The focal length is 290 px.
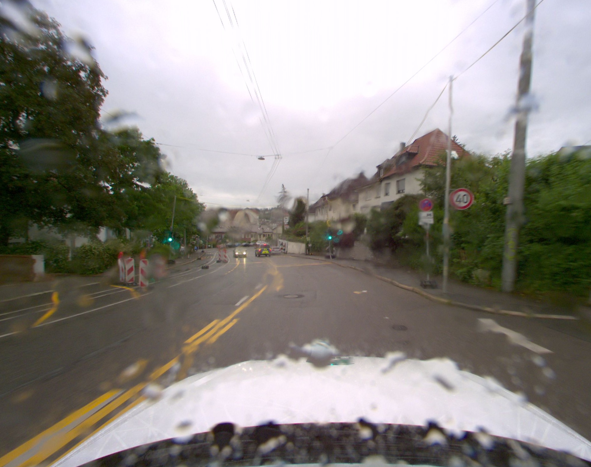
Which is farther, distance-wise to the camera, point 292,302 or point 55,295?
point 55,295

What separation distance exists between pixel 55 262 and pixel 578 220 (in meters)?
26.4

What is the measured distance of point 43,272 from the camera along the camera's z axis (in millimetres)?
14372

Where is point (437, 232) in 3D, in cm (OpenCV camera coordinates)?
(648, -4, 1254)

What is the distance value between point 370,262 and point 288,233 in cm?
4653

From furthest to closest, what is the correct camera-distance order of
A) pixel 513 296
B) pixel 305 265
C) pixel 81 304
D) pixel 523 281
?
pixel 305 265 > pixel 81 304 > pixel 523 281 > pixel 513 296

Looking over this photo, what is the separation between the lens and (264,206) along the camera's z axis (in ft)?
90.6

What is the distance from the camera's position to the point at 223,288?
11.2 meters

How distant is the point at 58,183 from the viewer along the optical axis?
19.5 meters

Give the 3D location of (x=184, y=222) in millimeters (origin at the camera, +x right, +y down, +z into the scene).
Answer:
(-14054, -1346, 39114)

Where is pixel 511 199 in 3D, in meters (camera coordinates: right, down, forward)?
(6.03, -0.93, 7.47)

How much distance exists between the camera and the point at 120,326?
6.11 meters

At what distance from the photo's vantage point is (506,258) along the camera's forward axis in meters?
7.57

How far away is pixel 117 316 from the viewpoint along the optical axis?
7.12 meters

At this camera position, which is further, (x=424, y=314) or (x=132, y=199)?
(x=132, y=199)

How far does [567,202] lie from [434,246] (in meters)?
7.73

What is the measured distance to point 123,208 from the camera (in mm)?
22560

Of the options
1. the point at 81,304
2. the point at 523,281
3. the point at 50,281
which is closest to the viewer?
the point at 523,281

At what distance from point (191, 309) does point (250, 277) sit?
7479 millimetres

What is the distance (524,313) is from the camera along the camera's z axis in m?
5.28

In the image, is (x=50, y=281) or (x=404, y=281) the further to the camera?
(x=50, y=281)

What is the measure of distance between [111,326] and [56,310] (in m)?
3.23

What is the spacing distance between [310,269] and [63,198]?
1521 centimetres
